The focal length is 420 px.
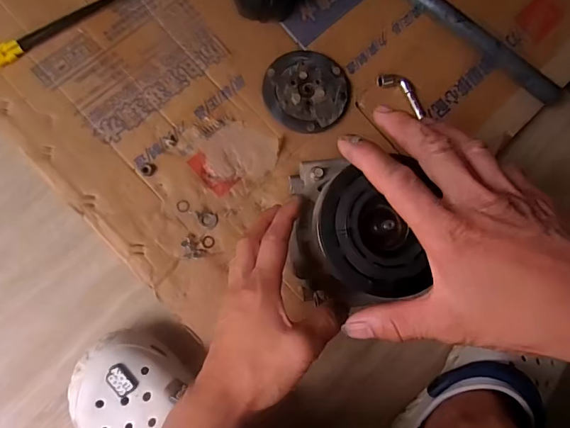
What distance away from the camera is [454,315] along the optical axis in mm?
232

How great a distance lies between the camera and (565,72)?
53.6 centimetres

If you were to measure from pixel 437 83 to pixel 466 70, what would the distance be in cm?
4.2

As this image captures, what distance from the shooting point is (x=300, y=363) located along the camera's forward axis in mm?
283

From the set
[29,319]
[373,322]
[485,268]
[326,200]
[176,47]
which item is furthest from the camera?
[176,47]

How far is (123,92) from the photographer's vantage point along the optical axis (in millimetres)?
480

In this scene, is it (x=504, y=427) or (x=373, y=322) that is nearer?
(x=373, y=322)

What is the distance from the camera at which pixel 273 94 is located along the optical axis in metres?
0.49

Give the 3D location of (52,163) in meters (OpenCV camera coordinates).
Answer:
(-0.251, -0.055, 0.453)

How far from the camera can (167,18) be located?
49.2 cm

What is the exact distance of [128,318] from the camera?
0.46 m

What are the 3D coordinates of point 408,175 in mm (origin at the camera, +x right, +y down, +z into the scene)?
(69, -22, 234)

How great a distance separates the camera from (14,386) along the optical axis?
0.43 meters

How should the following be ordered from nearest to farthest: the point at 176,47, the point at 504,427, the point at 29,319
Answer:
the point at 504,427 → the point at 29,319 → the point at 176,47

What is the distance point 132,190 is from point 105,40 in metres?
0.18

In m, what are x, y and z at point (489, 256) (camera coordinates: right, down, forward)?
(0.106, 0.022, 0.217)

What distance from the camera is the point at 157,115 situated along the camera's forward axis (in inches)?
18.94

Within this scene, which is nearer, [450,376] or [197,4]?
[450,376]

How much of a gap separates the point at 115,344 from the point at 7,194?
0.21 metres

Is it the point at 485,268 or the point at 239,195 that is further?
the point at 239,195

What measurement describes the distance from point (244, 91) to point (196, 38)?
0.08 metres

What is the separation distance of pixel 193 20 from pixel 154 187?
0.21 metres

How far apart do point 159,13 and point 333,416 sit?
506 millimetres
